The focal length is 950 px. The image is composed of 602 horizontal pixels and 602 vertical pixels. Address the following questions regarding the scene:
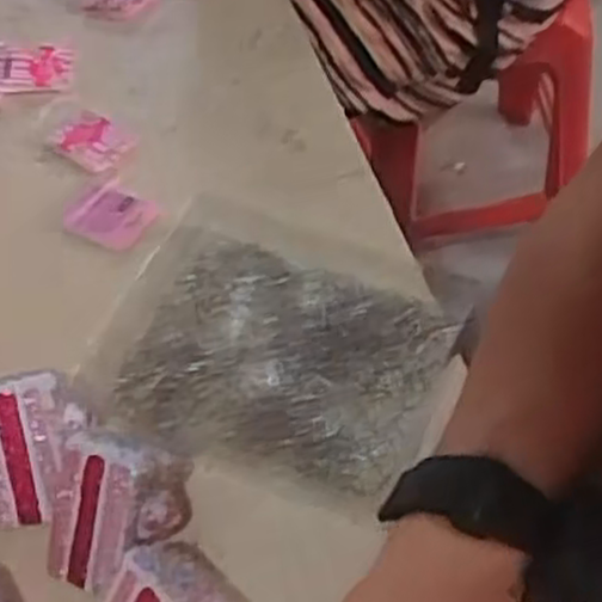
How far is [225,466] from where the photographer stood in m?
0.600

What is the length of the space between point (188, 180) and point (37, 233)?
0.396 ft

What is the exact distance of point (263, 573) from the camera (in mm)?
568

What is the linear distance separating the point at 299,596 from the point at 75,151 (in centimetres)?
40.8

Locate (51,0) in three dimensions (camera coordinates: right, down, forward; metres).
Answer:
(-0.235, -0.285, 0.922)

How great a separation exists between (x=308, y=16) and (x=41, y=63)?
0.435 metres

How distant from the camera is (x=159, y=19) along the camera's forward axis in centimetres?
90.0

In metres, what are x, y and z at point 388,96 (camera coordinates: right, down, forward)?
(0.115, -0.267, 1.237)

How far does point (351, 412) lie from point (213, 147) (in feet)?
0.913

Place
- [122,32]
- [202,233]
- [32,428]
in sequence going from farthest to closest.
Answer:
[122,32] → [202,233] → [32,428]

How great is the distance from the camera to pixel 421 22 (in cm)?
118.9

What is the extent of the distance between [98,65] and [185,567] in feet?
1.636

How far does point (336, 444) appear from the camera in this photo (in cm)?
60.6

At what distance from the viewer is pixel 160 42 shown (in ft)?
2.852

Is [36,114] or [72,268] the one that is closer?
[72,268]

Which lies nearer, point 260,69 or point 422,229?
point 260,69

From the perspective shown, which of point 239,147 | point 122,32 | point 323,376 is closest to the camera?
point 323,376

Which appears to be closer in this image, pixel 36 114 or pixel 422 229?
pixel 36 114

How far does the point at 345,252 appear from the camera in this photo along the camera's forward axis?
70.3 cm

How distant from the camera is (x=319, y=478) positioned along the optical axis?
594 millimetres

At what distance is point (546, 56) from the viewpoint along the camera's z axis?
1439 millimetres

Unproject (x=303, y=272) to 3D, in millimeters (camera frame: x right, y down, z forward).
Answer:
(2, -20, 692)

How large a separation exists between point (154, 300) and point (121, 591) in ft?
0.759
